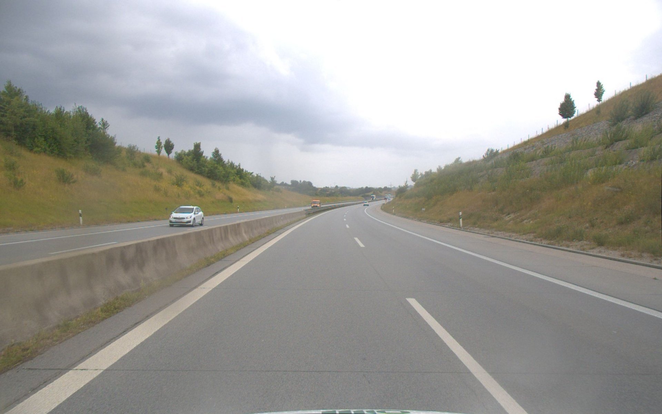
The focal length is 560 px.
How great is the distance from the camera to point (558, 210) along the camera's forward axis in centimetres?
3024

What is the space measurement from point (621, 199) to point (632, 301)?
17.3 metres

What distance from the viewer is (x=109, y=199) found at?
5305 centimetres

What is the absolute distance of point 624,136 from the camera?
154 ft

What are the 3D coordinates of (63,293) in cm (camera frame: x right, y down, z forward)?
(-347, 108, 708)

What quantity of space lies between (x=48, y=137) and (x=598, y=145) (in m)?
55.9

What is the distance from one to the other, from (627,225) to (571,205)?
7951 millimetres

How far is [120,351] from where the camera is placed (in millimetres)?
5785

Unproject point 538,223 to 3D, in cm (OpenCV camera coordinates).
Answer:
(1089, 101, 2999)

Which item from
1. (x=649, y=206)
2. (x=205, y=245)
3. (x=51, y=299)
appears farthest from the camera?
(x=649, y=206)

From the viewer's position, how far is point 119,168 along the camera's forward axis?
77.8 meters

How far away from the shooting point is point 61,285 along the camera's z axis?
7058 mm

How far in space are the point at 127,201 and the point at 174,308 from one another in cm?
5261

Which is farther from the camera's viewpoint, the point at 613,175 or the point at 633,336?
the point at 613,175

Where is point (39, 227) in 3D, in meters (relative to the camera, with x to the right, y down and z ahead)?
(-18.40, 1.43, 34.54)

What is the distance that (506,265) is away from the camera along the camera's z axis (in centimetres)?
1511

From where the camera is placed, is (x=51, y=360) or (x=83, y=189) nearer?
(x=51, y=360)

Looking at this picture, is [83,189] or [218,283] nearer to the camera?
[218,283]

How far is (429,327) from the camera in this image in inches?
280

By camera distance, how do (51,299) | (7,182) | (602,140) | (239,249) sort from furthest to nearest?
(602,140), (7,182), (239,249), (51,299)

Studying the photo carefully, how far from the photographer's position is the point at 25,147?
58430 millimetres

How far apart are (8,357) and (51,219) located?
36231 millimetres

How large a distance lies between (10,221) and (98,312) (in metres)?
29.9
